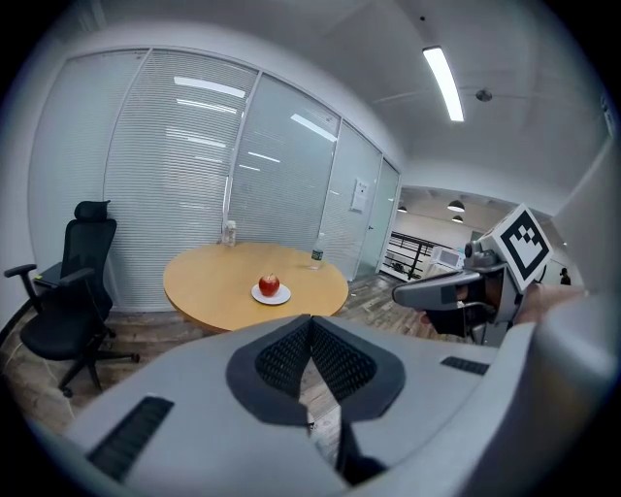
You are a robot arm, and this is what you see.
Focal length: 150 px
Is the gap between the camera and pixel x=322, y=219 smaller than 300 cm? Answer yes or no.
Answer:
yes
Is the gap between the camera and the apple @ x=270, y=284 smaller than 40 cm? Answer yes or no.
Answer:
no
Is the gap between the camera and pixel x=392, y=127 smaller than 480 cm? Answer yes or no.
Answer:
yes
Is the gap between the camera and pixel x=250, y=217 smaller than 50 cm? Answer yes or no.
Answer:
no
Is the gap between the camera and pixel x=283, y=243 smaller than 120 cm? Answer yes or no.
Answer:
no
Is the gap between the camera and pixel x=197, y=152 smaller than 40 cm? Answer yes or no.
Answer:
no
